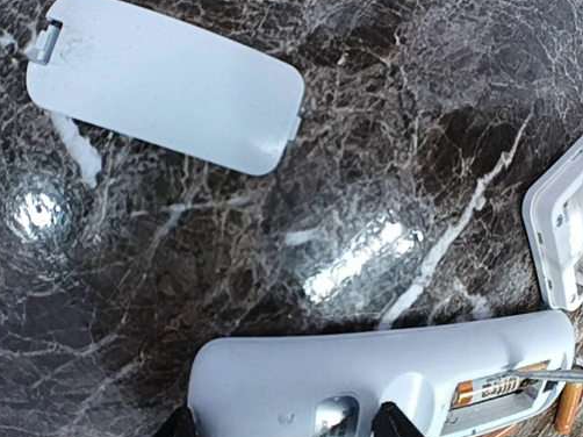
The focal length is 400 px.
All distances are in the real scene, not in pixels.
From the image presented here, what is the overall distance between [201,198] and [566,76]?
0.437ft

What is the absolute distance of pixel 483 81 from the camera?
0.348 feet

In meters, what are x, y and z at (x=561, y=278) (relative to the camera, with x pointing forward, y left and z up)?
(0.117, -0.095, -0.021)

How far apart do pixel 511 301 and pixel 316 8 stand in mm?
118

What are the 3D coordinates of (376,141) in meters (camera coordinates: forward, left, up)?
(0.101, -0.022, 0.020)

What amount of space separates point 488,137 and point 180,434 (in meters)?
0.116

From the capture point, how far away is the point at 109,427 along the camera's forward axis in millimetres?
98

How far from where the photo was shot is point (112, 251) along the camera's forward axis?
0.088 meters

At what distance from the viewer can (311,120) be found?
3.73 inches

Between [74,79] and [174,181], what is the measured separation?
0.033 m

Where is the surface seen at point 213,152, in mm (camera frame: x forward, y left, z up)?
(87, 17, 15)

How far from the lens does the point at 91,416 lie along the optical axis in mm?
96

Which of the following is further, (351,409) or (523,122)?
(523,122)

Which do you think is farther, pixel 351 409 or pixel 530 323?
pixel 530 323

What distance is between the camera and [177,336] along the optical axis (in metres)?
0.097

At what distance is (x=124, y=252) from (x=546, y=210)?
12.3 centimetres

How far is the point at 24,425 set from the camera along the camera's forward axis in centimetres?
9.1

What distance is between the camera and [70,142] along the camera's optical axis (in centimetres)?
8.0

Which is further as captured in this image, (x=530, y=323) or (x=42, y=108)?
(x=530, y=323)

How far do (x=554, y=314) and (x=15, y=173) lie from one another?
178 millimetres

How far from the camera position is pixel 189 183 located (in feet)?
0.295
